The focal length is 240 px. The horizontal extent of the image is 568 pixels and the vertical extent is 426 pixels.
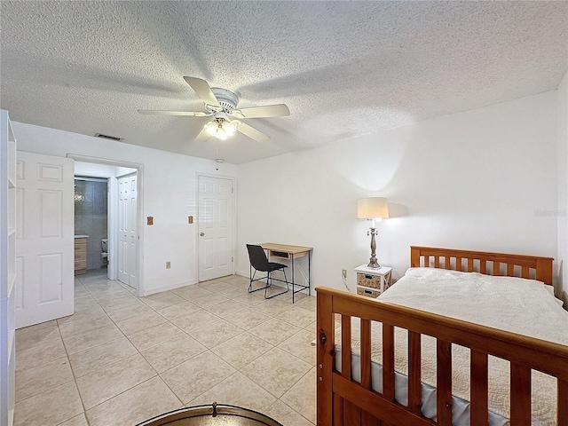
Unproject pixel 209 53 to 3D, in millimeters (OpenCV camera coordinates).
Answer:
(-477, -1013, 1520)

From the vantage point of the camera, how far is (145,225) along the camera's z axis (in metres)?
3.63

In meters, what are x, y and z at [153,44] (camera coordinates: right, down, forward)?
(-0.79, -1.02, 1.44)

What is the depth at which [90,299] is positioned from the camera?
3439mm

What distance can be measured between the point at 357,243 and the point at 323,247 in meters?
0.54

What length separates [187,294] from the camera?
3674 millimetres

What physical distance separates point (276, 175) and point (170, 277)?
2446mm

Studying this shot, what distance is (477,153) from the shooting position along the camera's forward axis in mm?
2363

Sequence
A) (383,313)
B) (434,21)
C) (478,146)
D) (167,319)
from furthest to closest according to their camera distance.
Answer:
(167,319), (478,146), (434,21), (383,313)

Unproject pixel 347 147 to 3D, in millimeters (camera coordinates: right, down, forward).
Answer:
(878, -903, 3307)

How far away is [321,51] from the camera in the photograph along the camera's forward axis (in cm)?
150

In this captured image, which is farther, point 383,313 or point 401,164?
point 401,164

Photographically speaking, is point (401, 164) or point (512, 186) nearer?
point (512, 186)

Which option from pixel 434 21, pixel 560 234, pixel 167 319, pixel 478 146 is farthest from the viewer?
pixel 167 319

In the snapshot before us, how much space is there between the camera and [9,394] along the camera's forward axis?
130 cm

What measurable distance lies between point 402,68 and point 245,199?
3532 millimetres

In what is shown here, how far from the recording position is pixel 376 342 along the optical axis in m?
1.18

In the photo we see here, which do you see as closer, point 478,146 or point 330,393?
point 330,393

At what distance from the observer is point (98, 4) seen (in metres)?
1.18

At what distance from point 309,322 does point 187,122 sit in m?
2.61

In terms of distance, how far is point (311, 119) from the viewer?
2.59 metres

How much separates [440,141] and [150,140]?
360 centimetres

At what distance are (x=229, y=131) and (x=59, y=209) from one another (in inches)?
95.5
